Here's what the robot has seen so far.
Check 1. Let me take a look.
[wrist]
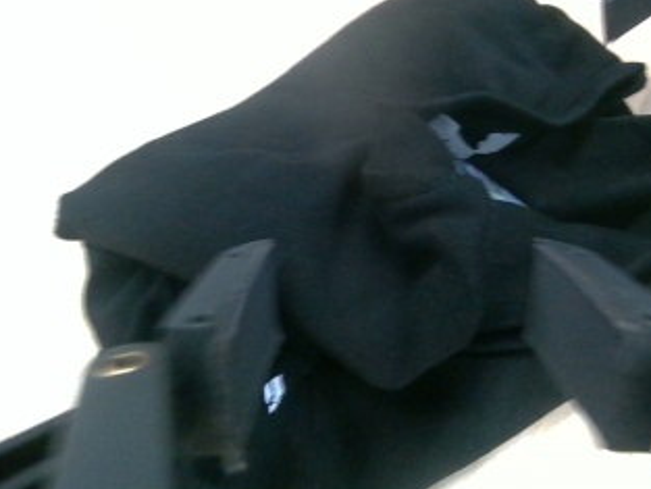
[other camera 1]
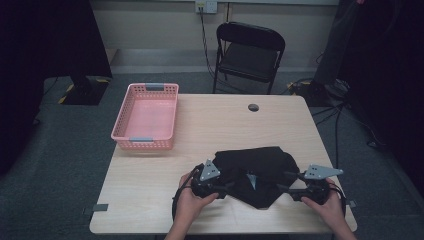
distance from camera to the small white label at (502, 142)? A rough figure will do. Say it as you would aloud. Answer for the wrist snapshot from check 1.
eight inches

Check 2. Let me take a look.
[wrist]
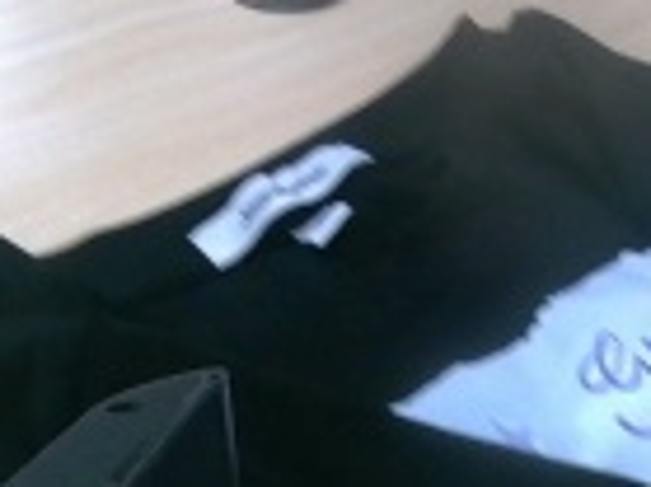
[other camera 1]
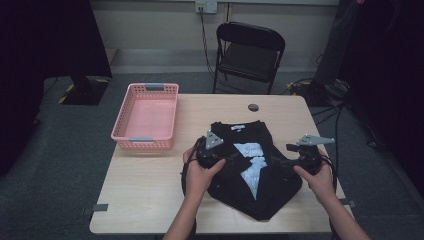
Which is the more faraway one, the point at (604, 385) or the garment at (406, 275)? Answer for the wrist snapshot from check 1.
the garment at (406, 275)

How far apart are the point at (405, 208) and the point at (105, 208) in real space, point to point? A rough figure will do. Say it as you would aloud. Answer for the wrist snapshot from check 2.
three inches

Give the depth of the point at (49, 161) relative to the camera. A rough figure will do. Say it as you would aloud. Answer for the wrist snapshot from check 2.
thirteen inches

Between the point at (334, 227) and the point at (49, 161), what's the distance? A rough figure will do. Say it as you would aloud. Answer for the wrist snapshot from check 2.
four inches

